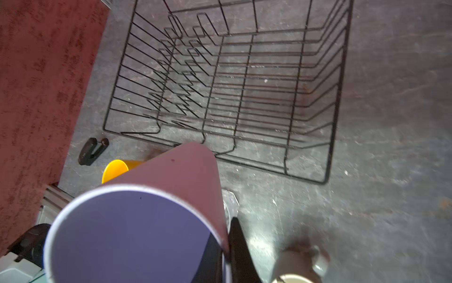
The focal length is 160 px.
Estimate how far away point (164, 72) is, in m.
0.477
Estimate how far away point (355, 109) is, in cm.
29.8
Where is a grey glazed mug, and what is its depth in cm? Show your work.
Pixel: (299, 266)
Endpoints: (275, 264), (328, 264)
Apparent size = 328 - 275 = 53 px
Real size: about 7.4 cm
Distance = focal length * real size / apparent size = 160 * 7.4 / 53 = 22.3 cm
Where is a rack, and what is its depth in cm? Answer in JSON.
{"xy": [229, 78], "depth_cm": 39.6}
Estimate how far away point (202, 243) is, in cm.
12.0
